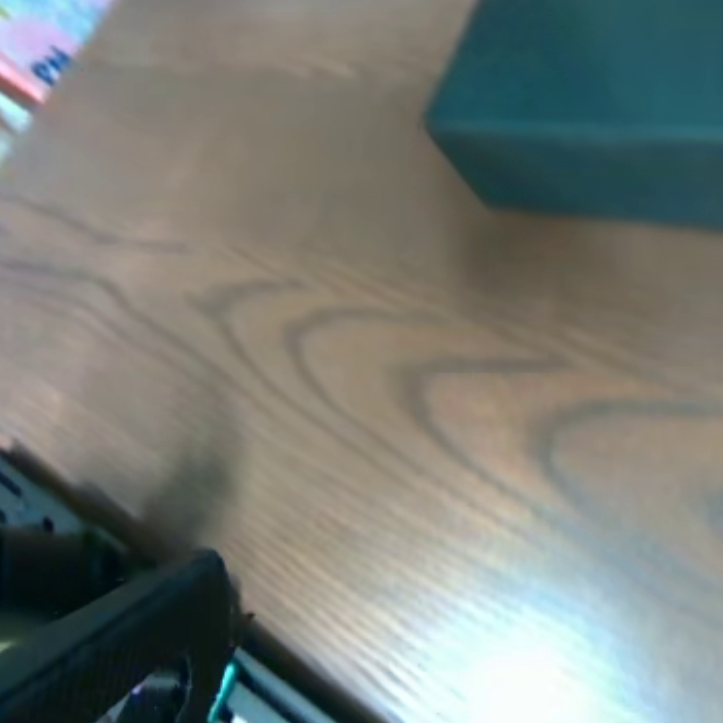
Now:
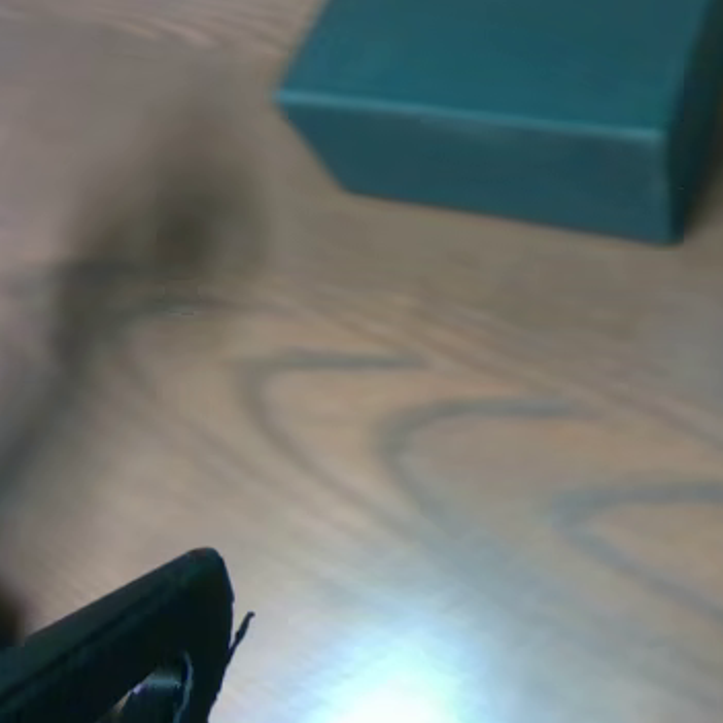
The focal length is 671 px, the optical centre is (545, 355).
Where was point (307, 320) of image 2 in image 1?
[459, 328]
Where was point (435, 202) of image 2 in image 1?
[573, 211]
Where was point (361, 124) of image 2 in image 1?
[505, 144]
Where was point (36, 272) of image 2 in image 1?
[223, 293]
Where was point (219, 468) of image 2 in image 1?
[388, 465]
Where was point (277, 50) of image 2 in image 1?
[416, 75]
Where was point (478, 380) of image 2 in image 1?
[623, 380]
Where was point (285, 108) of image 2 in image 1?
[431, 134]
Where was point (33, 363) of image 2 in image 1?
[227, 373]
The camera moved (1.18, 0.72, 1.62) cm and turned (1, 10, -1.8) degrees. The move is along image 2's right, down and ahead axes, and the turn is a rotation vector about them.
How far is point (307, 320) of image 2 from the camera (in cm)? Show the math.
In image 1: (459, 328)
Lens distortion: small
With the camera's turn undone = (459, 328) rotated by (-1, -10, 1.8) degrees = (337, 334)
Parallax in x = 337 - 307 = 30 px
Pixels from centre = 337 - 545 = -208 px
Depth = (focal length * move right - pixels from centre * move ahead) / parallax = (671 * 1.18 - (-208) * 1.62) / 30 = (791.78 - (-336.96)) / 30 = 1128.74 / 30 = 37.6 cm
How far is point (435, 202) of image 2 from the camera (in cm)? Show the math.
In image 1: (573, 211)
Lens distortion: small
With the camera's turn undone = (573, 211) rotated by (-1, -10, 1.8) degrees = (460, 221)
Parallax in x = 460 - 435 = 25 px
Pixels from centre = 460 - 545 = -85 px
Depth = (focal length * move right - pixels from centre * move ahead) / parallax = (671 * 1.18 - (-85) * 1.62) / 25 = (791.78 - (-137.7)) / 25 = 929.48 / 25 = 37.2 cm
